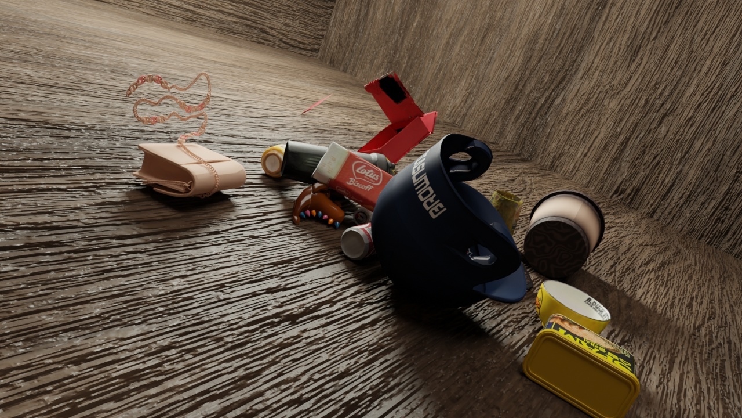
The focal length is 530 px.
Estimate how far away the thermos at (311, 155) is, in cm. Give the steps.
Edge pixels: (282, 157), (393, 174)
True span parallel to the image plane ≈ 21.8 cm
Span in the image = √((393 - 282)² + (174 - 157)²) = 112 px
Depth = focal length × true span / span in the image = 530 × 21.8 / 112 = 103.2 cm
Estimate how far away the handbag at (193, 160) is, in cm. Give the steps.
Edge pixels: (201, 72), (201, 197)
True span parallel to the image plane ≈ 19.3 cm
Span in the image = 197 - 72 = 125 px
Depth = focal length × true span / span in the image = 530 × 19.3 / 125 = 81.8 cm
